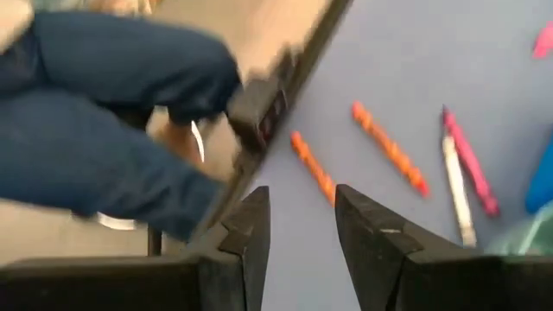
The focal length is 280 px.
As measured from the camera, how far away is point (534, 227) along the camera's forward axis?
14.3 cm

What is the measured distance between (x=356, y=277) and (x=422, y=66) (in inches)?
9.49

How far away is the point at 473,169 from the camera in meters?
0.21

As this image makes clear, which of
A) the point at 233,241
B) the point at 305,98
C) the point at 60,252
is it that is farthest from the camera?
the point at 60,252

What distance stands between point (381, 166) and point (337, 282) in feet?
0.32

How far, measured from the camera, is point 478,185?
20.6 centimetres

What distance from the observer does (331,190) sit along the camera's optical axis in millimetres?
222

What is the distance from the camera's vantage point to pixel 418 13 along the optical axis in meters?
0.29

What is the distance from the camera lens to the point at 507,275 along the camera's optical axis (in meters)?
0.04

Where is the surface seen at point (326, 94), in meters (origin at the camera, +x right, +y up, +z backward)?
(0.046, 0.057, -0.263)

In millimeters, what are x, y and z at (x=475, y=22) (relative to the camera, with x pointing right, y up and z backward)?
(196, 132, -276)

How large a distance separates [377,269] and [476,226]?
178 mm

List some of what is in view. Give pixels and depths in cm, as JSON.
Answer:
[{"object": "orange crayon", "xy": [313, 168], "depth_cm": 23.1}]

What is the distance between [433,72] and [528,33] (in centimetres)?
10.0

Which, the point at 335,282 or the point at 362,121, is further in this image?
the point at 362,121

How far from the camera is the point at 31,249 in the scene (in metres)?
1.09

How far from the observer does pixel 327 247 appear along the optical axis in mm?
210

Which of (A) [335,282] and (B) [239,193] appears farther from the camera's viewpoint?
(B) [239,193]
